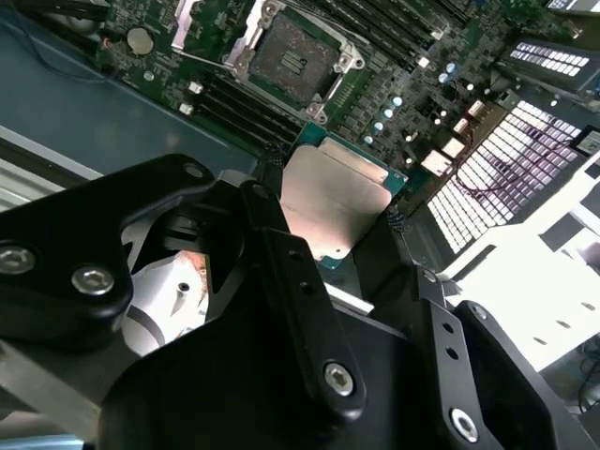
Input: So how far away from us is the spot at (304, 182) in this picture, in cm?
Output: About 14 cm
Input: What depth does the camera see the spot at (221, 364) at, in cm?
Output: About 6 cm
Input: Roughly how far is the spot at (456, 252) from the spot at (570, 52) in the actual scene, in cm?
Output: About 15 cm
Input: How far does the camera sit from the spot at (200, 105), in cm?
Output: About 32 cm
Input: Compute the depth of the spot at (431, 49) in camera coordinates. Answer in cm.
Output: About 29 cm
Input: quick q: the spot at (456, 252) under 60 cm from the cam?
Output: Yes
